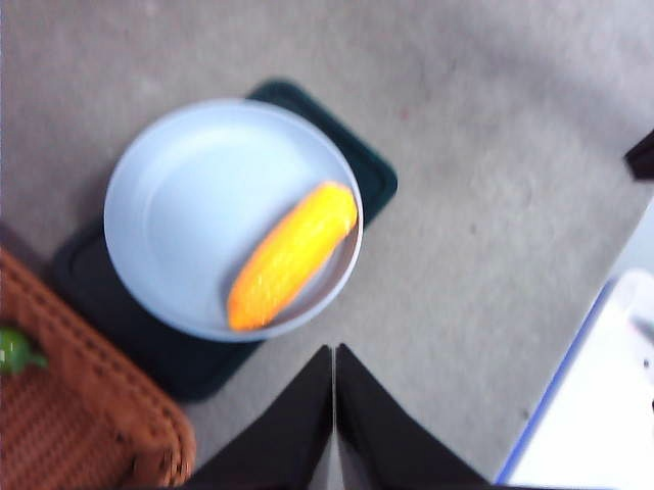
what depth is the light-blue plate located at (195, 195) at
40.4 cm

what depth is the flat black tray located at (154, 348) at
35.3 cm

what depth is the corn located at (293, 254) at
35.2 cm

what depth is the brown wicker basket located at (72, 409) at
32.3 cm

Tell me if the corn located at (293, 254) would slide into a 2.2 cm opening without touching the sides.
no

